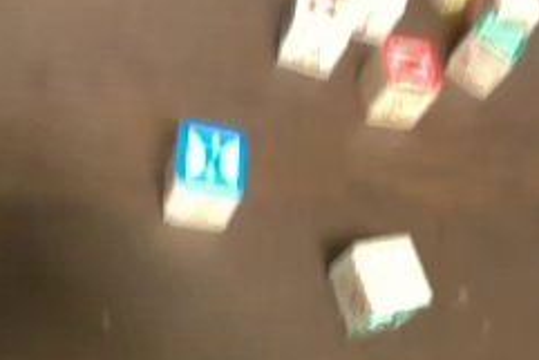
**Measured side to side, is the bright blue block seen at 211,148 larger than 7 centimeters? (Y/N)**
N

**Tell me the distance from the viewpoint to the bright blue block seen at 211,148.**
It's about 31.1 centimeters away.

